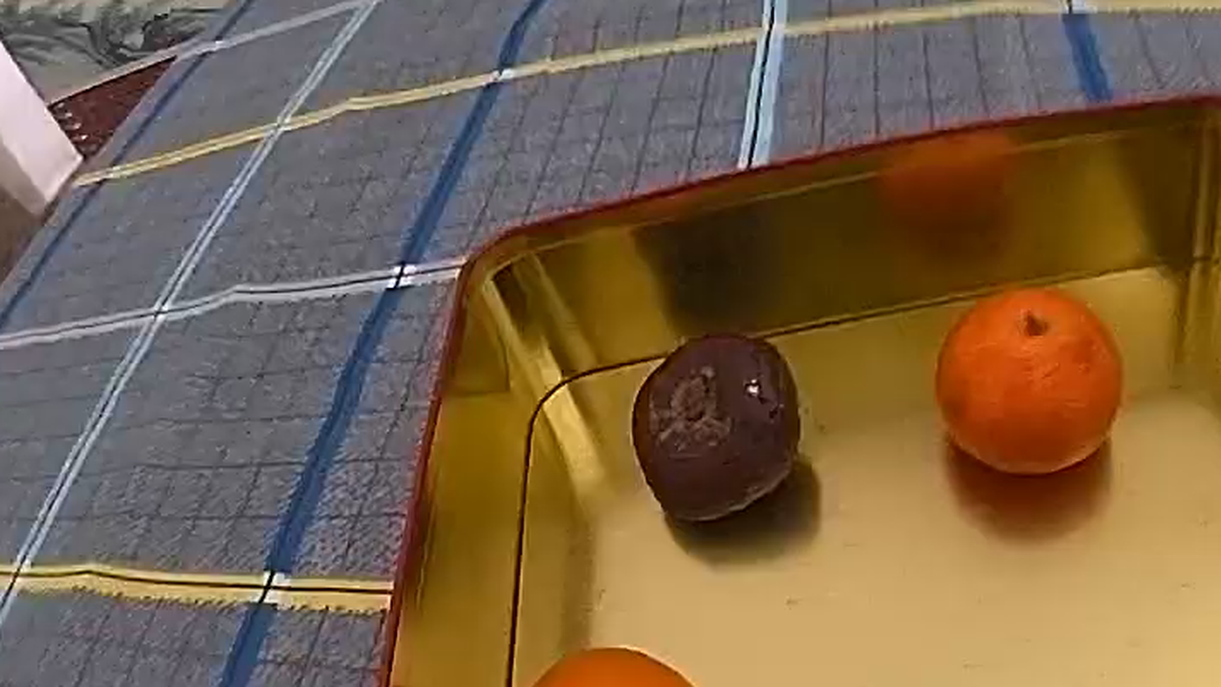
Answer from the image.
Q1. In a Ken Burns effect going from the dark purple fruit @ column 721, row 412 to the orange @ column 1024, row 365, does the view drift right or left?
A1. right

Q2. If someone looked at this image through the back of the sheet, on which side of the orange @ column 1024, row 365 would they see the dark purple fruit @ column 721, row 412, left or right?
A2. right

